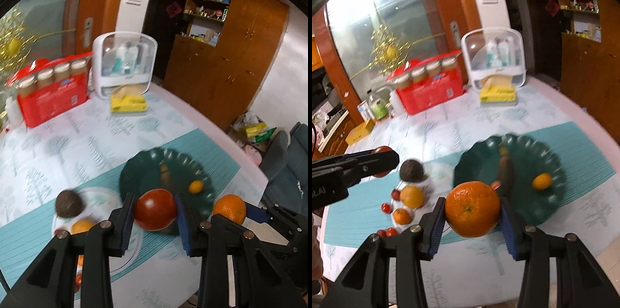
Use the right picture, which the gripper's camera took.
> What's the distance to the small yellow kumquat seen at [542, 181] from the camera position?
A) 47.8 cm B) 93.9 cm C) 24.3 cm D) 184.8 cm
C)
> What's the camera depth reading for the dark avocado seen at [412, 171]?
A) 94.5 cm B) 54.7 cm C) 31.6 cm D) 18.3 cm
C)
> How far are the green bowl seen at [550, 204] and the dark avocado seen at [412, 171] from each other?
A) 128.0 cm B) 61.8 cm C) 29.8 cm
C)
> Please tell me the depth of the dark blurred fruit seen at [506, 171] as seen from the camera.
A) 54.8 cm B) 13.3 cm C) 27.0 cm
C)
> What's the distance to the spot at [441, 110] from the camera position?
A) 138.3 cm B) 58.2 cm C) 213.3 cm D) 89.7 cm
B)
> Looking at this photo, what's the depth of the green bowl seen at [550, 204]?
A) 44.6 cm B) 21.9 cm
B)
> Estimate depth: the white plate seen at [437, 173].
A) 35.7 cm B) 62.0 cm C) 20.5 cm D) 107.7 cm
A)
